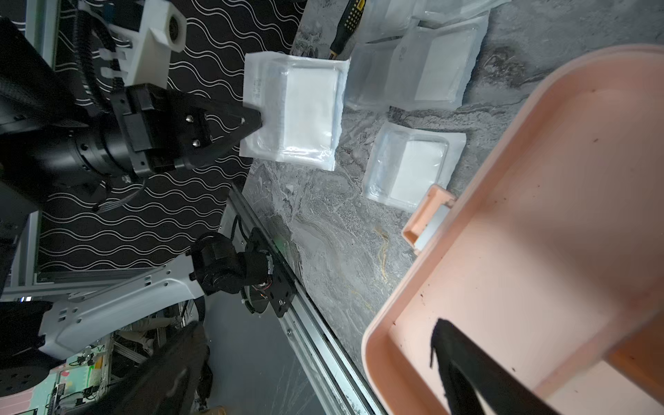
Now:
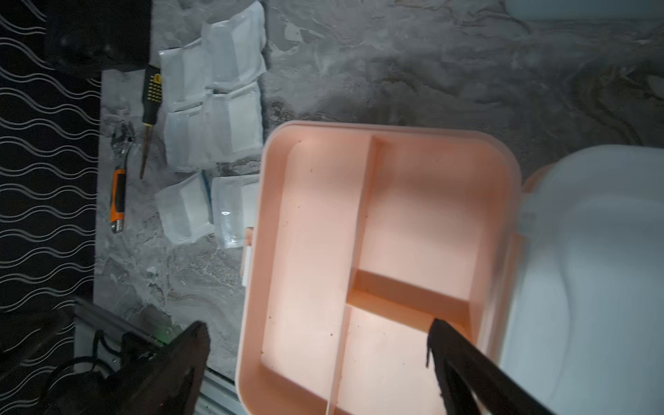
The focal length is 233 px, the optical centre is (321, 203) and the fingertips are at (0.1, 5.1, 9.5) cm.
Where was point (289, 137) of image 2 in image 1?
[577, 78]
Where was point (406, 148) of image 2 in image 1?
out of view
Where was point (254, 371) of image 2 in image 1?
[381, 339]
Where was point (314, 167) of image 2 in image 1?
[605, 137]
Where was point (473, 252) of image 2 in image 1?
out of view
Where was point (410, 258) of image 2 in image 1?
out of view
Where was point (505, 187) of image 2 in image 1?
out of view
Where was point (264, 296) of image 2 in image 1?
[428, 271]
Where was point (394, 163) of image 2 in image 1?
out of view
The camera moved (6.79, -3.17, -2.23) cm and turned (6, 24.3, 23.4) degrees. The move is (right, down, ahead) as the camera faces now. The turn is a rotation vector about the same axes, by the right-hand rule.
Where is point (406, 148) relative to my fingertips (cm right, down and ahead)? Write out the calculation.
Same point in image 1: out of view, so can't triangulate
Estimated depth ≈ 15.9 cm
Right of the camera ≈ 5.8 cm
Down from the camera ≈ -3.5 cm
From the fingertips = (right, down, depth) - fingertips = (5.8, -3.5, 15.9) - (0.1, 5.1, 9.5) = (5.7, -8.6, 6.4) cm
If I closed now, would that point be between the fingertips? no
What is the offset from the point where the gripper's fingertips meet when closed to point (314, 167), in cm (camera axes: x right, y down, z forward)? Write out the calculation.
Same point in image 1: (605, 137)
Lens distortion: small
Corrected for the turn = (605, 137) rotated by (-6, -24.3, -23.4) degrees = (406, 118)
Shift in x = 406 - 314 = 92 px
Pixels from centre = 406 - 321 = 85 px
Depth = (focal length * move right - pixels from centre * move ahead) / shift = (233 * 6.79 - 85 * (-2.23)) / 92 = (1582.07 - (-189.55)) / 92 = 1771.62 / 92 = 19.3 cm
Right of the camera ≈ -0.6 cm
Down from the camera ≈ -2.7 cm
From the fingertips = (right, down, depth) - fingertips = (-0.6, -2.7, 19.3) - (0.1, 5.1, 9.5) = (-0.7, -7.8, 9.8) cm
If I closed now, would that point be between the fingertips? no
